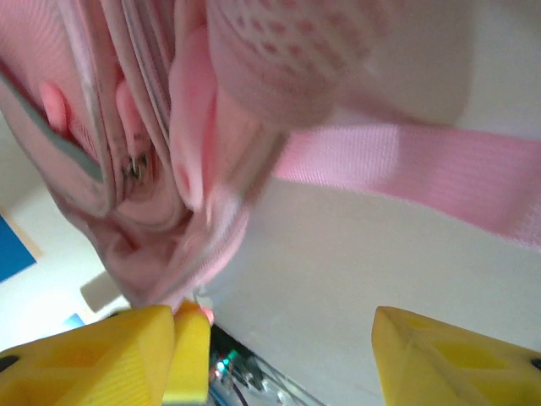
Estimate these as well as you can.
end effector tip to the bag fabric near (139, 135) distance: 8 centimetres
